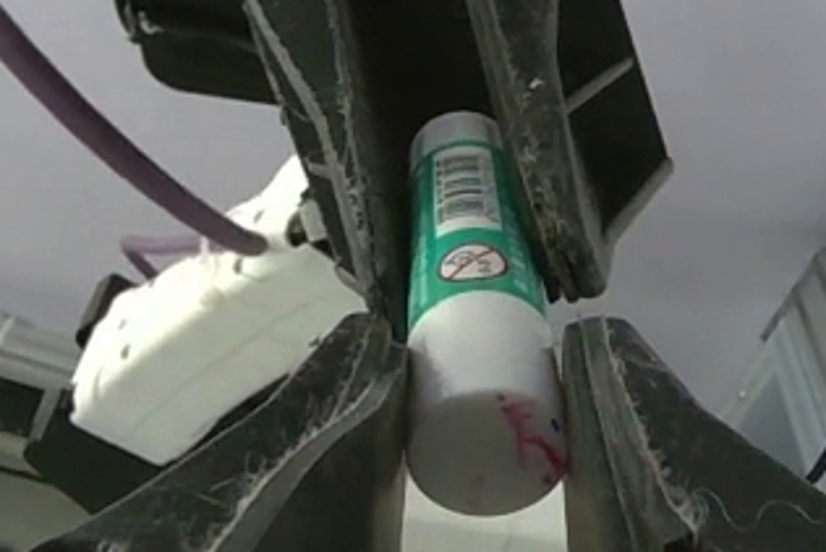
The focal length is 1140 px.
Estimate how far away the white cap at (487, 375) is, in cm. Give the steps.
True size ≈ 2.7 cm
Endpoints: (487, 294), (487, 514)
Size in pixels = 514 - 294 = 220 px
Distance from the camera = focal length × true size / size in pixels = 1140 × 2.7 / 220 = 14.0 cm
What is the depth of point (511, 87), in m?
0.178
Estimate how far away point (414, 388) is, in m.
0.137
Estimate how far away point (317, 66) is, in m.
0.192
